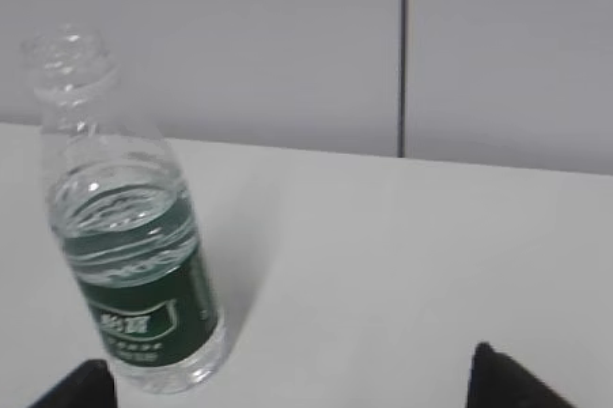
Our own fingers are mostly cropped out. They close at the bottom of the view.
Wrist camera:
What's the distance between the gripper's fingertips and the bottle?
16.2 cm

